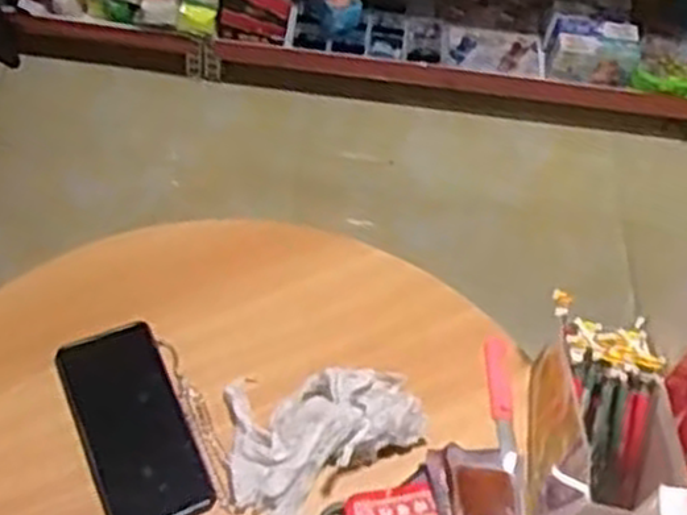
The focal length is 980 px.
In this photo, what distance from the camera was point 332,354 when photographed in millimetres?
814

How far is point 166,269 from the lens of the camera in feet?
2.816

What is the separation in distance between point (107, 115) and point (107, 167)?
0.100 meters

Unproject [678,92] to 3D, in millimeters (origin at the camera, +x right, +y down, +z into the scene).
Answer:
(584, -288, 1735)

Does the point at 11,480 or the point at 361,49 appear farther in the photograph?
the point at 361,49

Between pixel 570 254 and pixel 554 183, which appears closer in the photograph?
pixel 570 254

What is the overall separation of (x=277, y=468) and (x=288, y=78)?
3.898 feet

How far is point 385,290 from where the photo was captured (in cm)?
84.9

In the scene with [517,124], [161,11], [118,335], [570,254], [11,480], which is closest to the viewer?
[11,480]

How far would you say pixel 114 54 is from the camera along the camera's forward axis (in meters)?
1.748

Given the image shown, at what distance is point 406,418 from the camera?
739mm

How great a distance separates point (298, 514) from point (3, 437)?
0.739 ft

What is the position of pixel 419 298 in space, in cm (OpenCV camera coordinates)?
(6.5, 3.5, 84.6)

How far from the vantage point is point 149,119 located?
1764 millimetres

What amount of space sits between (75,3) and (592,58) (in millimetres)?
907

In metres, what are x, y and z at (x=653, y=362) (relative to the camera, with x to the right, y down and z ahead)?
(0.227, 0.077, 0.740)

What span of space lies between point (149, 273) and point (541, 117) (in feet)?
3.834

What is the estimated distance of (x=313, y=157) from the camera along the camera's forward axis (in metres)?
1.817

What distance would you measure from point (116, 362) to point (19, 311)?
9.1cm

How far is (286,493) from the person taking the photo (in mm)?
731

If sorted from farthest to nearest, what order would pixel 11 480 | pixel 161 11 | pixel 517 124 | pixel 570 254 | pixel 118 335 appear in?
pixel 517 124
pixel 161 11
pixel 570 254
pixel 118 335
pixel 11 480

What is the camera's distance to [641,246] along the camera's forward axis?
5.667 feet
